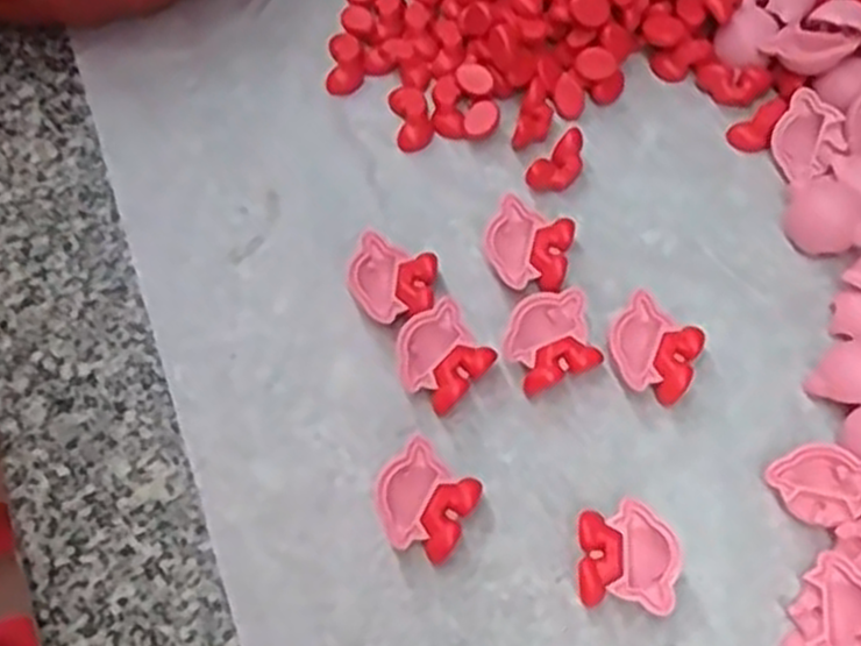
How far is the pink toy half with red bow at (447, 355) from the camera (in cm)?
34.0
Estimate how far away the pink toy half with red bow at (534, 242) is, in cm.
36.0
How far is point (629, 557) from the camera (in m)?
0.30
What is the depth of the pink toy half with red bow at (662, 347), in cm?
34.2
